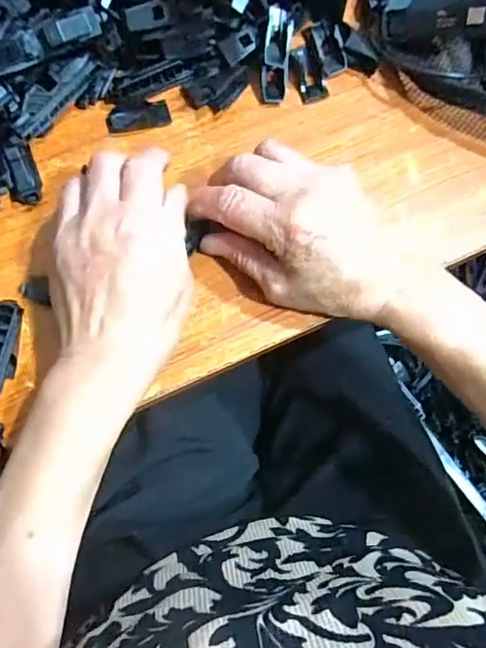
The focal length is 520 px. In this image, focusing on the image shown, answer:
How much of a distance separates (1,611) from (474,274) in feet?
2.19

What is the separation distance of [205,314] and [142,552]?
0.692 feet

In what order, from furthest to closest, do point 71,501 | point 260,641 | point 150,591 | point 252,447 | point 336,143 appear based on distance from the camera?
point 252,447, point 336,143, point 150,591, point 71,501, point 260,641

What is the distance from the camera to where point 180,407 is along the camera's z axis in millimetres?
456

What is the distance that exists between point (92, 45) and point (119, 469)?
0.30 meters

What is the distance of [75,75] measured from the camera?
346 mm

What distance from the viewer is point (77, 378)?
27.6cm

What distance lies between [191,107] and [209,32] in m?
0.05

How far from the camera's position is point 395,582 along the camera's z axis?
0.28 meters

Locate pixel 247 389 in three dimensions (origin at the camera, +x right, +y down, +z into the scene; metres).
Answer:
(0.004, 0.064, 0.490)

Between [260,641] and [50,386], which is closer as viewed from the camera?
[260,641]

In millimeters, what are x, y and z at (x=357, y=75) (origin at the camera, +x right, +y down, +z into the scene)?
(83, -181, 396)

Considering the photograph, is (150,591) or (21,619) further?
(150,591)

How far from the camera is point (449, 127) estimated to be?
0.40 metres

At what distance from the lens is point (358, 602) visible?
0.26 m

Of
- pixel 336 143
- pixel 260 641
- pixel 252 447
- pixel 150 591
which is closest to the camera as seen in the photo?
pixel 260 641

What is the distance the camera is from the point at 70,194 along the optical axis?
11.93 inches

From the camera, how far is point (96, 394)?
27.6 centimetres

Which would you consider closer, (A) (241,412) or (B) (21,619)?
(B) (21,619)

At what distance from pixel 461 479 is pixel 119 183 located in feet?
1.81

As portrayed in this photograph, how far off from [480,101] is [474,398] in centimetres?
20.8

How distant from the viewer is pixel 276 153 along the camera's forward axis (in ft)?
1.04

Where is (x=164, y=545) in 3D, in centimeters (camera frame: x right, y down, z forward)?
(-6.5, 18.5, 41.5)
